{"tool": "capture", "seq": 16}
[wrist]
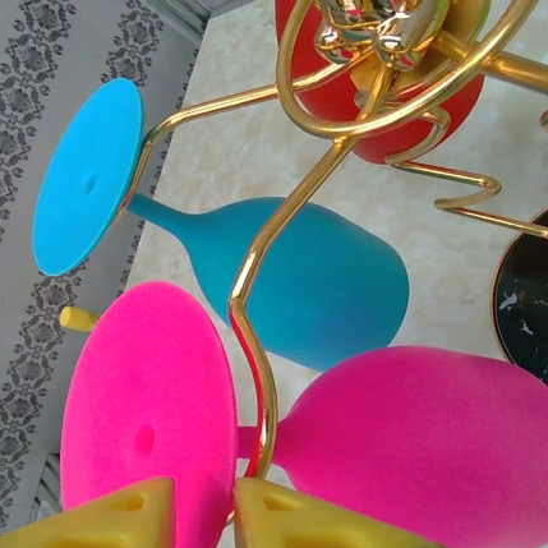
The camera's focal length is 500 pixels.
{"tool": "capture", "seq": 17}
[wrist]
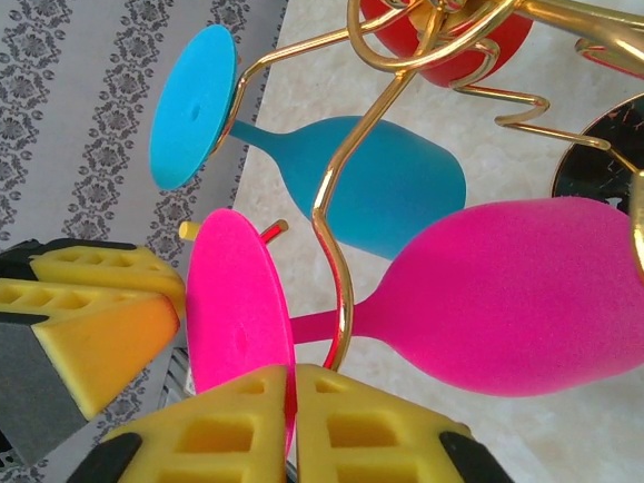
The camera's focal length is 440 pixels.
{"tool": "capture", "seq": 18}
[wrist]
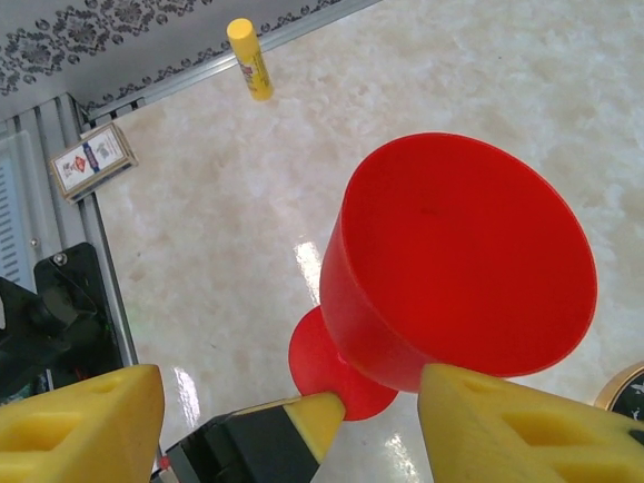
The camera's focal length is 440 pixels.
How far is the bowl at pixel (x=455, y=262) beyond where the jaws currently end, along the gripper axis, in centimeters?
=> Along the gripper's pointing direction, the bowl at pixel (x=455, y=262) lies ahead of the fingertips by 8.1 cm.
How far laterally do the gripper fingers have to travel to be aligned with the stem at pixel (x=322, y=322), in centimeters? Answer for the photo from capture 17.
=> The off-center distance of the stem at pixel (x=322, y=322) from the gripper centerline is 1.0 cm to the right.
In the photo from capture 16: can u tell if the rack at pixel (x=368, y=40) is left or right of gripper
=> Relative to the end effector, the rack at pixel (x=368, y=40) falls on the right.
